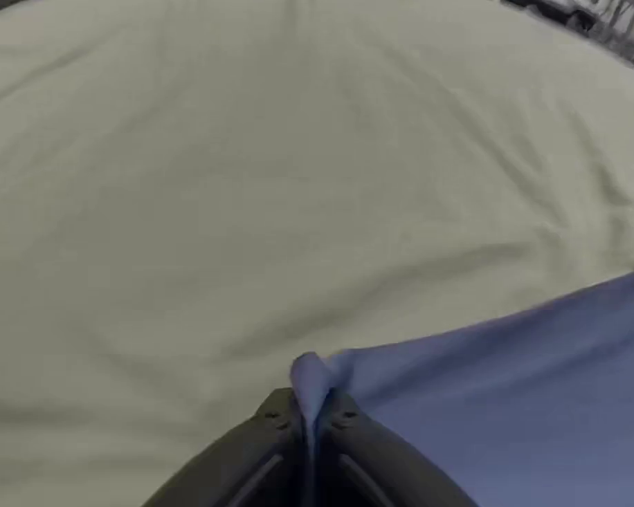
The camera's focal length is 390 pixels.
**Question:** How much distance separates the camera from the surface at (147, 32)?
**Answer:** Around 31.8 centimeters.

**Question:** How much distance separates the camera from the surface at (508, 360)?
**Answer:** Around 13.7 centimeters.

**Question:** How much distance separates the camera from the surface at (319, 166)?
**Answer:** Around 21.0 centimeters.

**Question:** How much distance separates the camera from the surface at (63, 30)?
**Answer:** Around 31.7 centimeters.

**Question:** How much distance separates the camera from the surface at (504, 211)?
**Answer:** Around 20.9 centimeters.

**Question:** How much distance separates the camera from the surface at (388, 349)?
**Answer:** Around 13.3 centimeters.

